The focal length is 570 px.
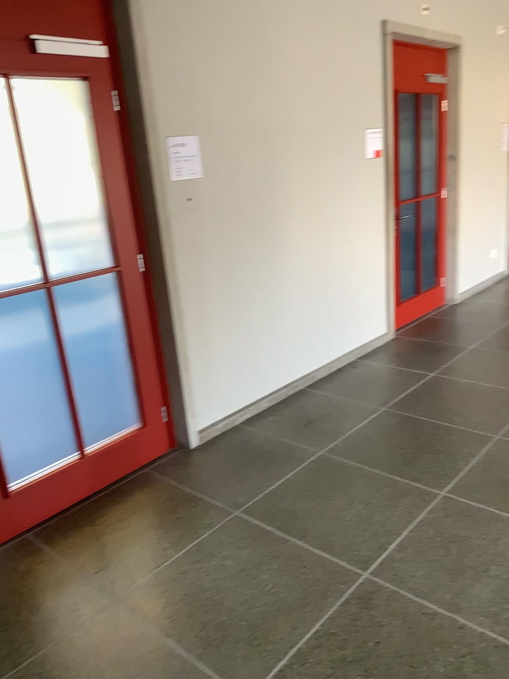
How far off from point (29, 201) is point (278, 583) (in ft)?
6.12

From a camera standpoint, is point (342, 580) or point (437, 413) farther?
point (437, 413)

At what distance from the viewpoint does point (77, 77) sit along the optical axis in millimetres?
2525

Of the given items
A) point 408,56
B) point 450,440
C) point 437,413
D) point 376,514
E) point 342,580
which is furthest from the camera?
point 408,56

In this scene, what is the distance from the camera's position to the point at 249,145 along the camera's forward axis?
3.33 metres

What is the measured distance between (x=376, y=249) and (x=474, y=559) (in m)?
2.84

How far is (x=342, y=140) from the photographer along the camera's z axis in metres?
4.01

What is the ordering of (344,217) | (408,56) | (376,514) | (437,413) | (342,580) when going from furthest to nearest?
(408,56) > (344,217) > (437,413) > (376,514) > (342,580)

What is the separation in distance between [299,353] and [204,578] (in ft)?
6.59

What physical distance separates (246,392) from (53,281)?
1.49 metres

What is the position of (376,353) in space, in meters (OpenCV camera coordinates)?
(1.00, 0.17, 4.57)

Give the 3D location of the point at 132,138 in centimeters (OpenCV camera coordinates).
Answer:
(-59, -95, 278)

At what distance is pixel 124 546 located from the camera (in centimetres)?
244

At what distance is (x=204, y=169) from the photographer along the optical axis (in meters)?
3.11

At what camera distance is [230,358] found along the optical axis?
11.4ft

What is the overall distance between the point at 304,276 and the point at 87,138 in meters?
1.77

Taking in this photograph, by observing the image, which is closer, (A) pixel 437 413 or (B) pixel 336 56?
(A) pixel 437 413

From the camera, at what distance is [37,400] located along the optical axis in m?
2.66

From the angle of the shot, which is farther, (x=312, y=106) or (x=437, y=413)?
(x=312, y=106)

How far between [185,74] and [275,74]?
730 millimetres

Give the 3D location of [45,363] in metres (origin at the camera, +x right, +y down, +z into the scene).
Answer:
(-0.99, 0.15, 2.68)

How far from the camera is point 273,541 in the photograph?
2.40 m

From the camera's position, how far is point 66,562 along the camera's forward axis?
2383 millimetres
